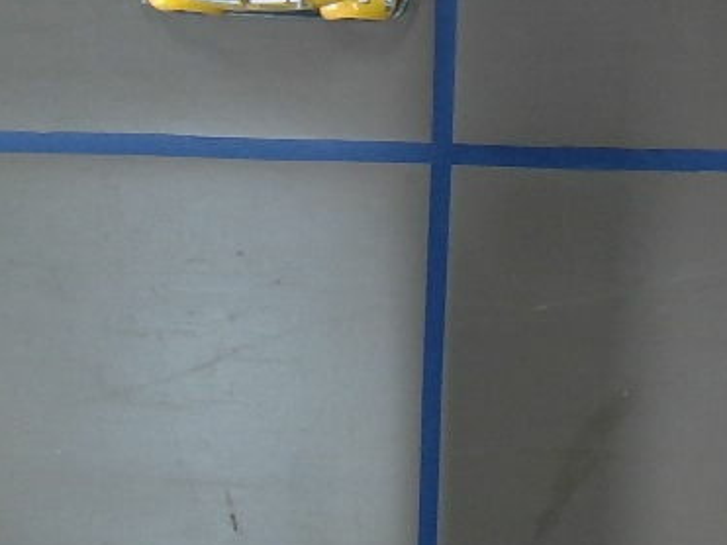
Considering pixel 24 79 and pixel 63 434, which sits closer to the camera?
pixel 24 79

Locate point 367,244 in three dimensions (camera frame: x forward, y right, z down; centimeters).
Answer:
(44.7, 0.2, -1.4)

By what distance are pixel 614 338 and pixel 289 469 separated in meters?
0.181

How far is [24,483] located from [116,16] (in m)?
0.243

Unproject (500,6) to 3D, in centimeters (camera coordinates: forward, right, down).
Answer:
(42.2, 6.3, -12.2)

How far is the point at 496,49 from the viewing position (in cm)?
42.6

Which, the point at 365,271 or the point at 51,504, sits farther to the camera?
the point at 51,504

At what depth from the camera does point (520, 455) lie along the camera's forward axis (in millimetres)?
465

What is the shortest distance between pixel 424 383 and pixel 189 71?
0.621 ft

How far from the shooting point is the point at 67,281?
1.504 feet

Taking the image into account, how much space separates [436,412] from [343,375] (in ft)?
0.168

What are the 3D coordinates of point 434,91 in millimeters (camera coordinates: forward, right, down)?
(431, 33, -85)

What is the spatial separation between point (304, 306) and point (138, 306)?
8.3 cm

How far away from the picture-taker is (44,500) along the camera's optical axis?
0.483 metres

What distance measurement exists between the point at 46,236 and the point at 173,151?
0.251ft

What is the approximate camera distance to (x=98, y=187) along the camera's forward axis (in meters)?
0.448

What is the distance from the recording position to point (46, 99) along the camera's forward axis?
0.442 meters

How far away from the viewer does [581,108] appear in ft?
1.406

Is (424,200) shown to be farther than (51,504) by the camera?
No

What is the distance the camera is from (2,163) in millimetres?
449

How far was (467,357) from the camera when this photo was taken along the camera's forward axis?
45.6 centimetres
